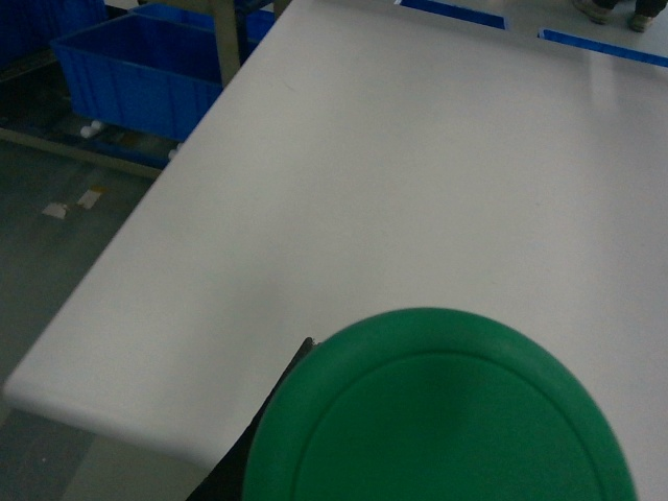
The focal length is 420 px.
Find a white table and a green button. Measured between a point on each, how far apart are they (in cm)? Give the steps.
White table: at (344, 177), depth ≈ 30.8 cm
Green button: at (438, 419), depth ≈ 7.2 cm
Offset in the image plane ≈ 9.0 cm
Depth offset = 30.8 - 7.2 = 23.6 cm
Distance = √(offset in the image plane² + depth offset²) = √(9.0² + 23.6²) = 25.3 cm
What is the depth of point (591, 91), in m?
0.419
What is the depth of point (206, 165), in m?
0.305
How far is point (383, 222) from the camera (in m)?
0.286
